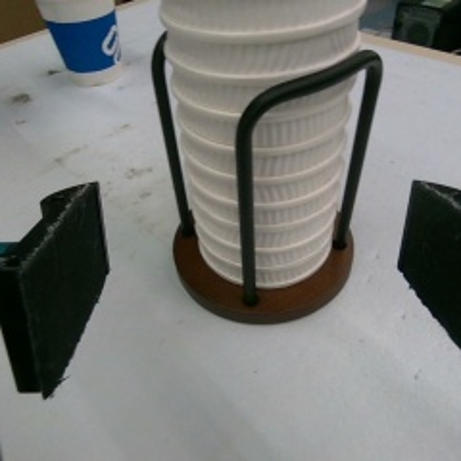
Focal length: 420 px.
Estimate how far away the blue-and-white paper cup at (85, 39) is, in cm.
42.7
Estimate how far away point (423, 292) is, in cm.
10.1
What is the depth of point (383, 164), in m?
0.312
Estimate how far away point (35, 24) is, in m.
1.767
